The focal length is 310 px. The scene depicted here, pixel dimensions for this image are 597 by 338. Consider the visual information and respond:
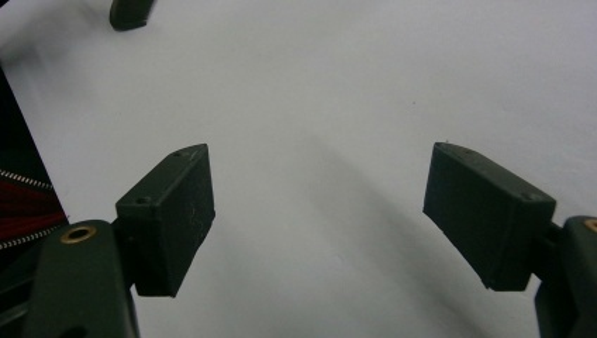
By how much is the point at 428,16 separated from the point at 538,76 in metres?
0.071

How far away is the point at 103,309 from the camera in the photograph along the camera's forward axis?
0.161ft

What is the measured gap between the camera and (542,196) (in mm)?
68

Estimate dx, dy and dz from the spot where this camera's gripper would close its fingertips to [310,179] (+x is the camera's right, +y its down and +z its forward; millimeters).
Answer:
(-2, -1, 44)

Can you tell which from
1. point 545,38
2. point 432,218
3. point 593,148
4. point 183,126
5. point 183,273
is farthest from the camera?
point 183,126

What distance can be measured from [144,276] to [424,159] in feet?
0.402

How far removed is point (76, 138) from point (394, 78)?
0.236 meters

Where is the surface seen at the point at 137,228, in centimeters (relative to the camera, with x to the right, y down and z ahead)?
(-3.6, 1.4, 6.9)

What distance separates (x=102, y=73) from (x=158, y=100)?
0.284ft

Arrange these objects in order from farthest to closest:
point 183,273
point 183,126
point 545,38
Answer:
point 183,126 → point 545,38 → point 183,273

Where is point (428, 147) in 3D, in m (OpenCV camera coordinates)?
(0.062, -0.010, 0.145)

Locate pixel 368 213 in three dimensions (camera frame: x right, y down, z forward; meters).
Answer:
(0.032, 0.020, 0.140)

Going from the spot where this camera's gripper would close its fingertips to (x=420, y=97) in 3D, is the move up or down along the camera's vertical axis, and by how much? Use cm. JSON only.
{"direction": "up", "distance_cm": 4.3}

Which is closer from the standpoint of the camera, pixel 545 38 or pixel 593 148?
pixel 593 148

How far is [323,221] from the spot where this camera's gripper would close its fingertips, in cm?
3.7

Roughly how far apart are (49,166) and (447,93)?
277 millimetres

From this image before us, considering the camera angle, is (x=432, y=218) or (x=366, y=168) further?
(x=366, y=168)

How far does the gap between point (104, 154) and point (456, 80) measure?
0.753ft

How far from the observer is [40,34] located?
1.125 feet

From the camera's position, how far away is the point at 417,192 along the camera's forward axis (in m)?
0.137

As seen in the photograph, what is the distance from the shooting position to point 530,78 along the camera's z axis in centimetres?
14.5

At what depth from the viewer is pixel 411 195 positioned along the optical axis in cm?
13.7

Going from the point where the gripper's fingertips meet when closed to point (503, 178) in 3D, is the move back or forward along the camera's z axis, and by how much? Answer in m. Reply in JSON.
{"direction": "back", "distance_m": 0.036}

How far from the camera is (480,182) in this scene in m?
0.078

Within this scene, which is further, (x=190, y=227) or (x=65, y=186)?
(x=65, y=186)

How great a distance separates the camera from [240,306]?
139mm

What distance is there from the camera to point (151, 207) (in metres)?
0.067
